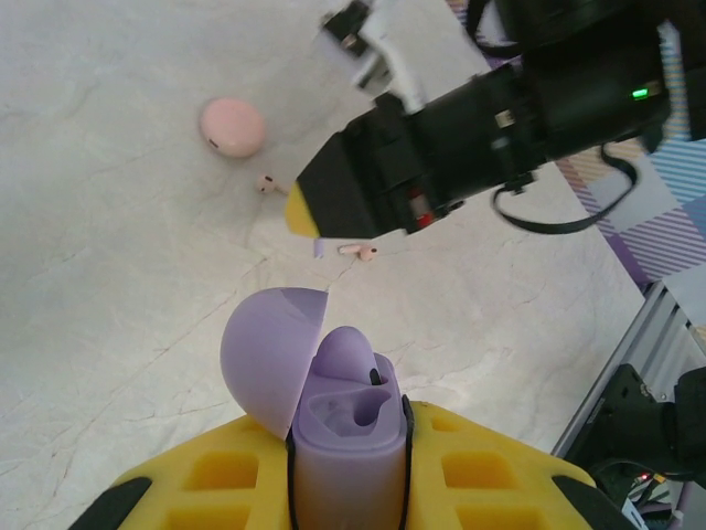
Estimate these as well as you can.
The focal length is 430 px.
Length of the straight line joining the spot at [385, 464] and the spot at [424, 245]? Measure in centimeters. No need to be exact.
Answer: 36 cm.
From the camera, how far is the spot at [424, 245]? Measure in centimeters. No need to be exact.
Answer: 42 cm.
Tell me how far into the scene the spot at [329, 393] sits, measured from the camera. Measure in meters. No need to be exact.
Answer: 0.08 m.
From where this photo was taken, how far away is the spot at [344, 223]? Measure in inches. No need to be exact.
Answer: 9 in.
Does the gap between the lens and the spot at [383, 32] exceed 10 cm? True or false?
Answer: True.
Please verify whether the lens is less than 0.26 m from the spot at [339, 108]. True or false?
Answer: False.
